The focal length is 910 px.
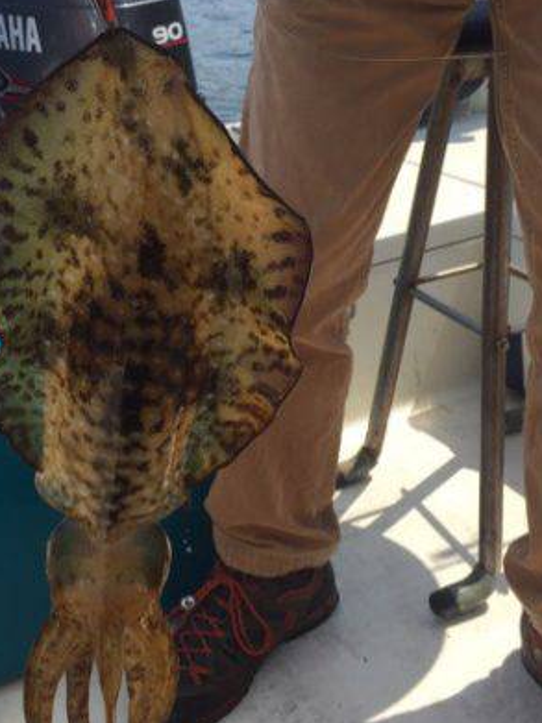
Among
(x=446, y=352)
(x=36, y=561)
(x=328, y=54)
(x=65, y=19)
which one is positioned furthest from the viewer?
(x=65, y=19)

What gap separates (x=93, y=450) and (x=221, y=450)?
120 mm

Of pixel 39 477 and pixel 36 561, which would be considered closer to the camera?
pixel 39 477

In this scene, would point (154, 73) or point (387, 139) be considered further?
point (387, 139)

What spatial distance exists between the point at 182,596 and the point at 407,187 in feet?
5.13

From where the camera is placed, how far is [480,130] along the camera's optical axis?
3.74 meters

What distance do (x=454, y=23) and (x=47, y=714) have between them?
48.9 inches

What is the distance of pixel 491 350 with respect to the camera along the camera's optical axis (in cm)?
199

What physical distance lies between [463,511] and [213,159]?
1.85 meters

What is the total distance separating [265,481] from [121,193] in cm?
110

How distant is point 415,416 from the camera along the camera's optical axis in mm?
2846

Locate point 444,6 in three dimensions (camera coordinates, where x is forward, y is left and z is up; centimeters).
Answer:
(151, -29, 60)

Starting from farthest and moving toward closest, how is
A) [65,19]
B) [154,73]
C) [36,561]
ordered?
[65,19]
[36,561]
[154,73]

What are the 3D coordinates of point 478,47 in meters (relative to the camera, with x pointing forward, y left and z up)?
(1.65, -0.38, 0.58)

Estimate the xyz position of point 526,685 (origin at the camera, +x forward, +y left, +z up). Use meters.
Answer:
(1.88, -0.51, -0.65)

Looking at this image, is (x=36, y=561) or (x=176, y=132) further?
(x=36, y=561)

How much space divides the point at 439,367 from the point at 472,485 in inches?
19.6

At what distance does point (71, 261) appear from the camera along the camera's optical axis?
2.64ft

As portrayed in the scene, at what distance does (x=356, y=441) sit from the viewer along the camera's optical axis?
272cm

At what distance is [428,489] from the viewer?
2.51m

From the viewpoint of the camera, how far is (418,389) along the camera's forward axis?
9.45 feet

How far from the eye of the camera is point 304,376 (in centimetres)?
174

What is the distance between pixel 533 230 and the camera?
1.54m
